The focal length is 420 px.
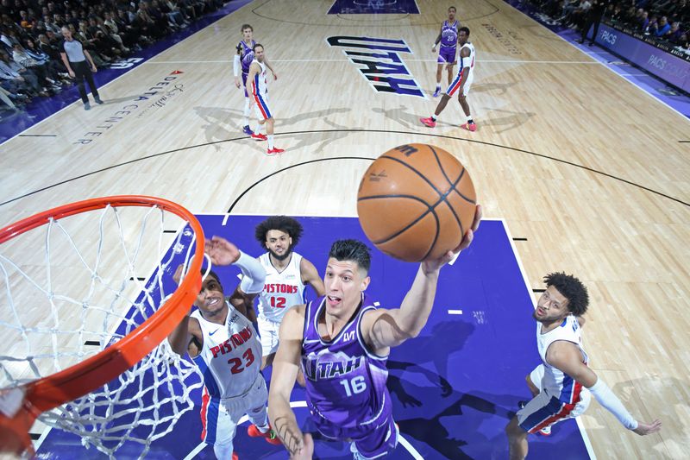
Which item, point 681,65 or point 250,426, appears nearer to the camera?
point 250,426

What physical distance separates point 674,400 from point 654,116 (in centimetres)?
694

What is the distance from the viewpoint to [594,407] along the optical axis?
11.1 feet

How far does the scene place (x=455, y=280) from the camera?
14.9ft

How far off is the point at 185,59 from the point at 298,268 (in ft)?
36.0

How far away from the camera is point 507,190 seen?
608 cm

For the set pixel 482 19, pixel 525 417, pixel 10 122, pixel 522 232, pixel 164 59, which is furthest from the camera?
pixel 482 19

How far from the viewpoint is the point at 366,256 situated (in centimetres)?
241

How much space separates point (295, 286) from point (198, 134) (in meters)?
5.56

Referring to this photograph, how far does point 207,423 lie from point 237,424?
0.98 ft

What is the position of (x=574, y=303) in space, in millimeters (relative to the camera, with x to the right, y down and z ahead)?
(1417, 452, 2617)

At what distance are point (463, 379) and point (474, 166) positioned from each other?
3929 mm

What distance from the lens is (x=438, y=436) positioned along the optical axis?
3174mm

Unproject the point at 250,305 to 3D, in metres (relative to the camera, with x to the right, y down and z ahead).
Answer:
(-0.67, 0.53, 3.02)

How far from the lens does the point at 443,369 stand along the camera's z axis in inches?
144

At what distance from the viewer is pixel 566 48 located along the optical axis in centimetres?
1238

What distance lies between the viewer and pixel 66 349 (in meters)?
3.81

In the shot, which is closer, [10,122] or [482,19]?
[10,122]

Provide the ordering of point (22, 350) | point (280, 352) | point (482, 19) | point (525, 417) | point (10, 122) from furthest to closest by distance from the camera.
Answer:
1. point (482, 19)
2. point (10, 122)
3. point (22, 350)
4. point (525, 417)
5. point (280, 352)

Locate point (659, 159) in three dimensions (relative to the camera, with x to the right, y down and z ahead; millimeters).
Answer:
(5066, -1140, 6840)

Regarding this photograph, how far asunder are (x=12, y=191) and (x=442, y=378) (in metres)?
6.51

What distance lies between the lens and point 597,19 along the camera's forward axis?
12.4 metres

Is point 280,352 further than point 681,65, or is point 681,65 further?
point 681,65
